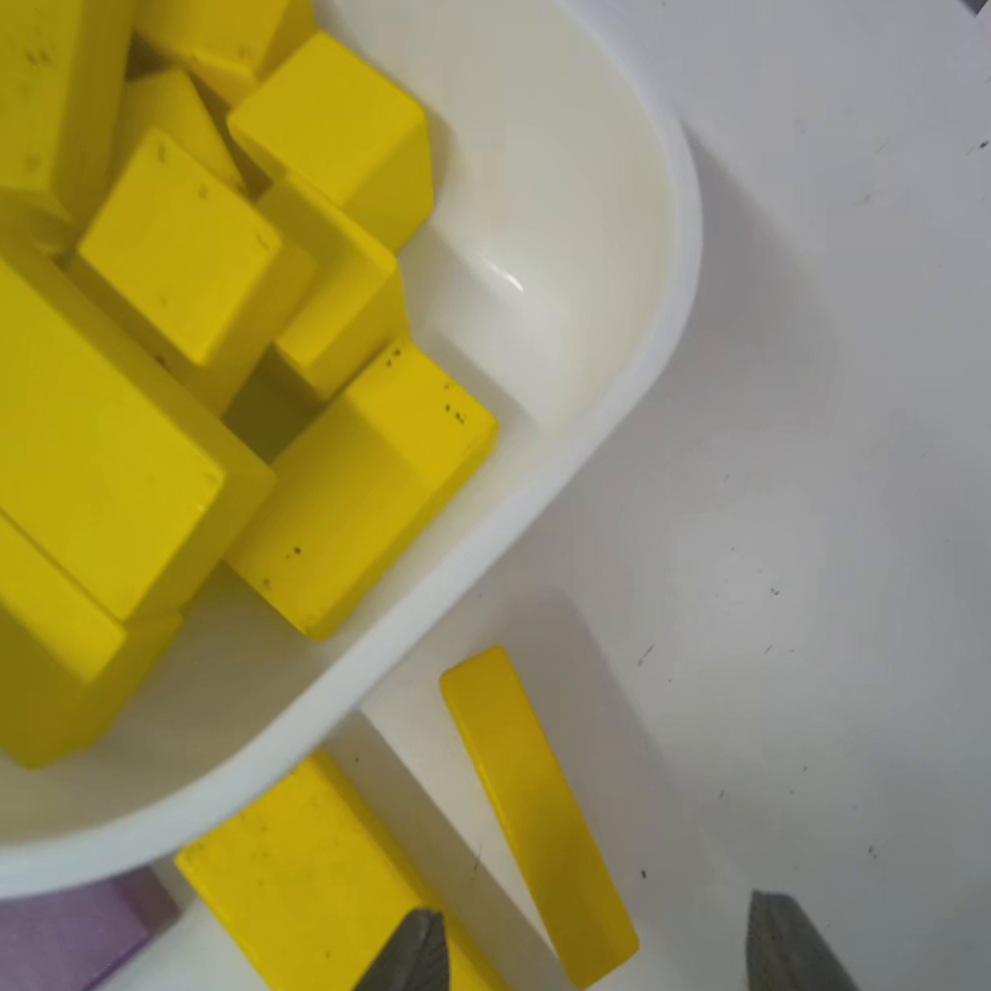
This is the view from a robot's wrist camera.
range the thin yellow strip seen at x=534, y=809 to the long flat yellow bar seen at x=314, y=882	5 cm
